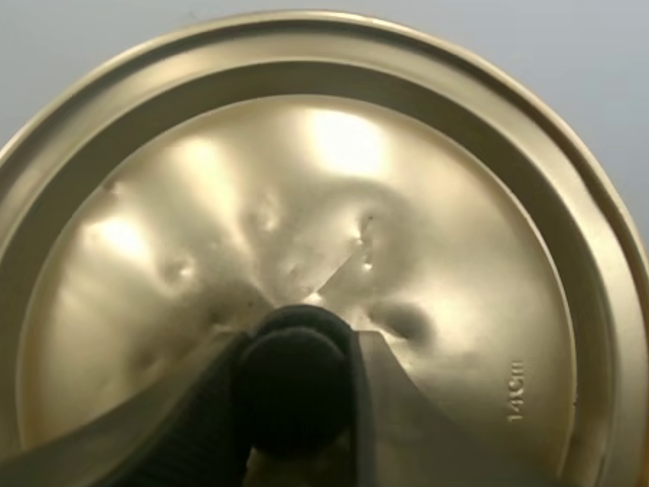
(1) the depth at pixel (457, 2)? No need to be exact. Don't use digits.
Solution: Sixteen inches
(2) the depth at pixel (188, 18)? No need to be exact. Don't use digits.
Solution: Fifteen inches
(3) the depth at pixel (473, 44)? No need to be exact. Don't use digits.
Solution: Sixteen inches
